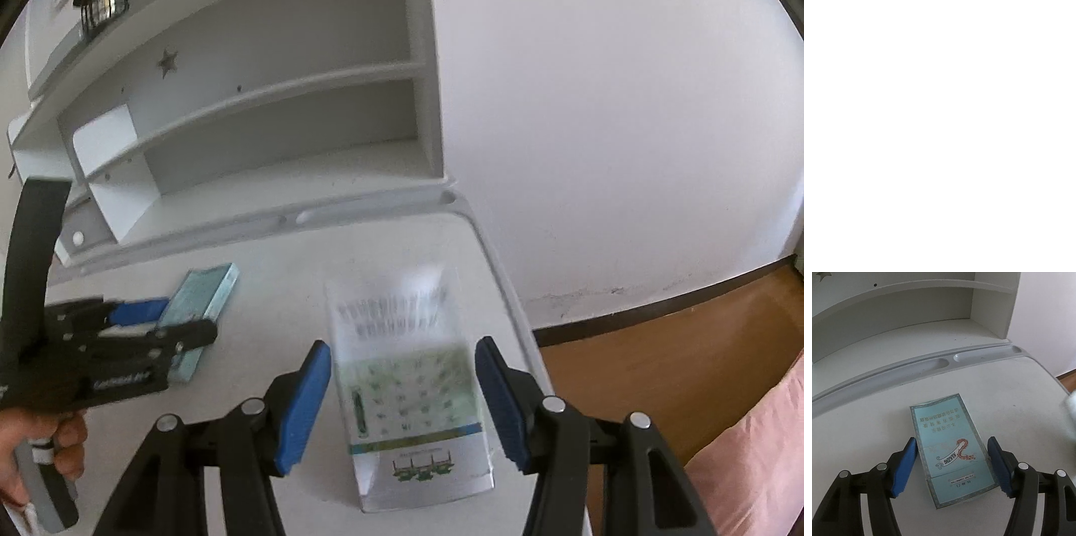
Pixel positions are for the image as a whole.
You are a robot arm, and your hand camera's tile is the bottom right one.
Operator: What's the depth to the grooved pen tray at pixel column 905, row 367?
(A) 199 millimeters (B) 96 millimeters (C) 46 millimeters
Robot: (A) 199 millimeters
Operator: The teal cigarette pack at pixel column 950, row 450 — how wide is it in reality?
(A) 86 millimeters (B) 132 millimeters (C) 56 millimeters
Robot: (C) 56 millimeters
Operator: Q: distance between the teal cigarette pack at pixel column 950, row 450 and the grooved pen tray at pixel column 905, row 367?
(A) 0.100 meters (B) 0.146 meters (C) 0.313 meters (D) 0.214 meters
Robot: (B) 0.146 meters
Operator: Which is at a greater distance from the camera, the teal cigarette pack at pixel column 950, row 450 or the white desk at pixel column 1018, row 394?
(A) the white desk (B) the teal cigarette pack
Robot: (A) the white desk
